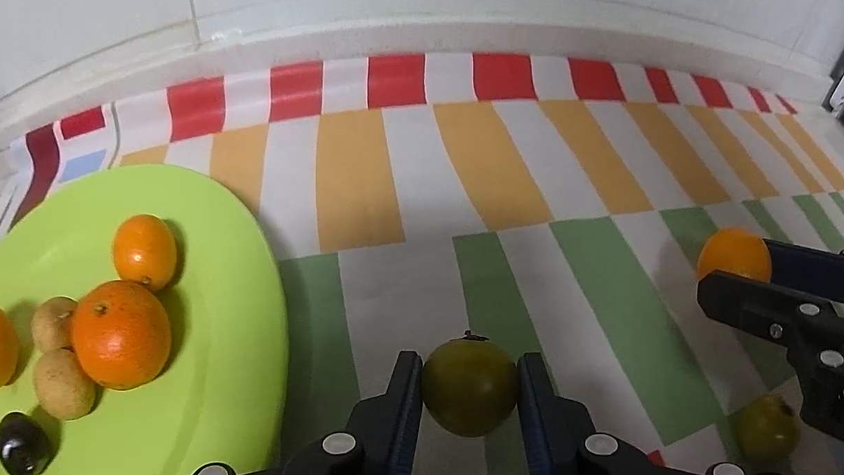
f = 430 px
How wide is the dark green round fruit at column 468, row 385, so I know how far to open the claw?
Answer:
It's about 2.7 centimetres across.
